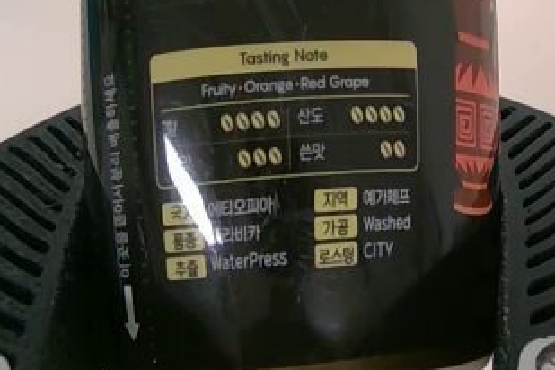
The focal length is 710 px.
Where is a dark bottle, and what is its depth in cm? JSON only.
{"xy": [291, 29], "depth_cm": 8.5}
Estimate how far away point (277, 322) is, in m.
0.083
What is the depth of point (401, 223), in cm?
8.7
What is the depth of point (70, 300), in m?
0.084
